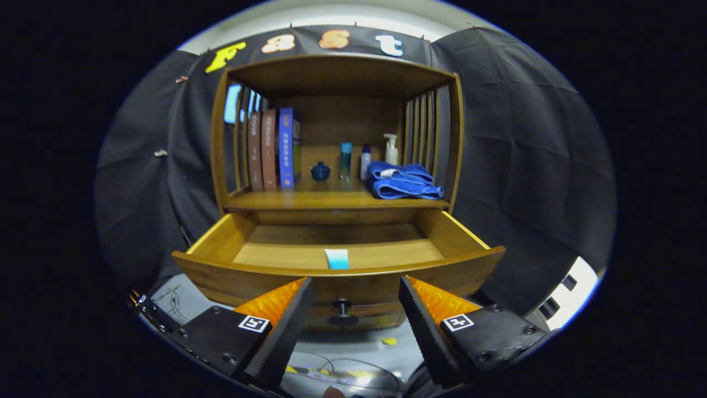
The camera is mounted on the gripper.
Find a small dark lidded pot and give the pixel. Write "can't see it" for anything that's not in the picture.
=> <320, 171>
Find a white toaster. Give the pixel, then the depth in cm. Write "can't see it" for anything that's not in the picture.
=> can't see it
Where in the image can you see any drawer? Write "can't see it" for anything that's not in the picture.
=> <337, 284>
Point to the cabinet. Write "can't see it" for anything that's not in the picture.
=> <337, 138>
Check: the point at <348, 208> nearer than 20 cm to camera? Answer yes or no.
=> no
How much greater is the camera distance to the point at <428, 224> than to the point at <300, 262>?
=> approx. 10.8 cm
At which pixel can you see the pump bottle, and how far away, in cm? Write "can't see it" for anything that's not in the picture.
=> <391, 149>, 57.0 cm
